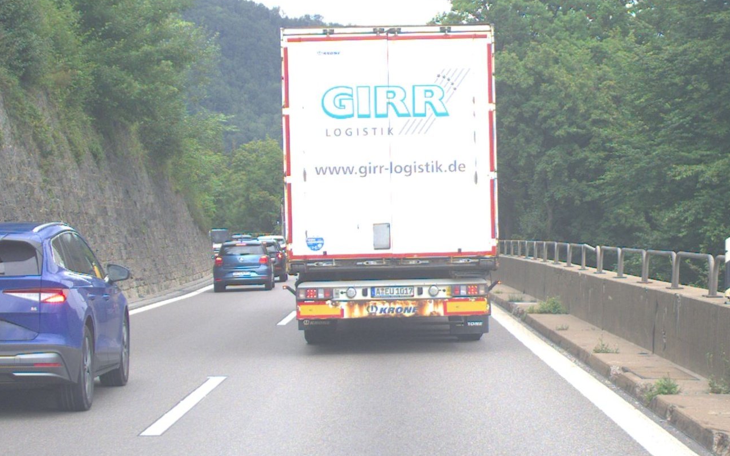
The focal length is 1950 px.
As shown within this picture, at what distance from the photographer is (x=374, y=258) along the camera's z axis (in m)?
22.6

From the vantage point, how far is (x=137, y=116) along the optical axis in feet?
186

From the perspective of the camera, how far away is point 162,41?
53678 mm

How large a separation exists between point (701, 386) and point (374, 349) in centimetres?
846

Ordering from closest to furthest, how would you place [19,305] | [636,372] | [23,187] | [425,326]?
[19,305], [636,372], [425,326], [23,187]

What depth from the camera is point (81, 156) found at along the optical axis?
4392 cm

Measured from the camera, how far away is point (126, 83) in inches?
1966

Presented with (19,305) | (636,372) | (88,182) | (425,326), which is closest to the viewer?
(19,305)

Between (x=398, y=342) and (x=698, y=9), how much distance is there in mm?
33382

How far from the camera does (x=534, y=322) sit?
3050cm

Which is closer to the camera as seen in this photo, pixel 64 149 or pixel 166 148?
pixel 64 149

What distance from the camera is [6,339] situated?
14.8 metres

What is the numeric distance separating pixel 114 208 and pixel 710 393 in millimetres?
31969

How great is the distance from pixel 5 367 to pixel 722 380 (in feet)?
21.5

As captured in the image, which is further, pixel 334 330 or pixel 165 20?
pixel 165 20

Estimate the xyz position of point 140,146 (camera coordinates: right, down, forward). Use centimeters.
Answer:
(-624, -224, 5441)

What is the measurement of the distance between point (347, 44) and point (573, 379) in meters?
5.40

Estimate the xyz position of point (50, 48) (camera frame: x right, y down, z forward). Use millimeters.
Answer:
(-6456, -3673, 40231)

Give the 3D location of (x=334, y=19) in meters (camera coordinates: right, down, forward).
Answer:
(-0.34, -2.37, 22.33)

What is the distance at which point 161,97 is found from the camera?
51.1 m

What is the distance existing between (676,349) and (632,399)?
372 cm

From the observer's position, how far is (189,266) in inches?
2409

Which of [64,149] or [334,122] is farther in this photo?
[64,149]
